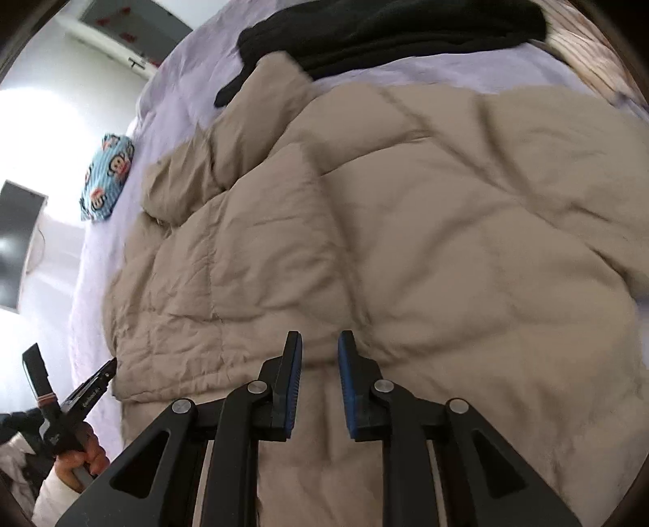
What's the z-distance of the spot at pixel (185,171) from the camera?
I'd estimate 0.226 m.

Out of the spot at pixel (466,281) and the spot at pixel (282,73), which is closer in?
The spot at pixel (466,281) is nearer.

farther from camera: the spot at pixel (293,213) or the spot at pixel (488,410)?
Probably the spot at pixel (293,213).

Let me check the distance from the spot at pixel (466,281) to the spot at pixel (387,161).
It's about 0.096 m.

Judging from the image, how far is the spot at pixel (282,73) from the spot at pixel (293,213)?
roughly 0.177 m

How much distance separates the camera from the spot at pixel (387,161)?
The depth is 0.154 m.

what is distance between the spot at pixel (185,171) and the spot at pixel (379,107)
approx 0.202 m

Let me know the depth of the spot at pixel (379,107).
Looks like 0.160 m.

